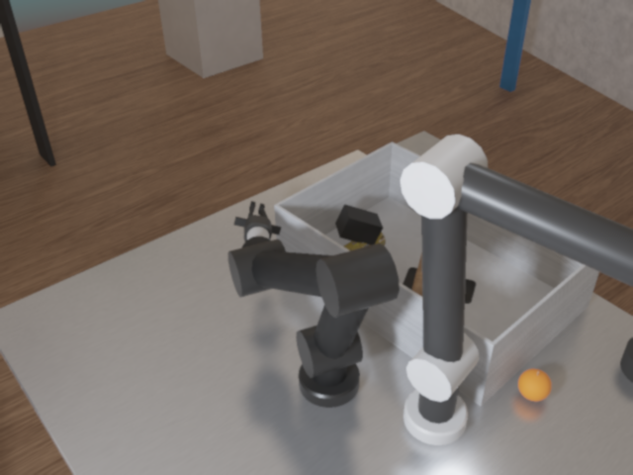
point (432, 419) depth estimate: 1.3 m.
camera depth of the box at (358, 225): 1.6 m.
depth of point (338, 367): 1.3 m.
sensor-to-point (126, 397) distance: 1.4 m.
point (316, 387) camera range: 1.3 m.
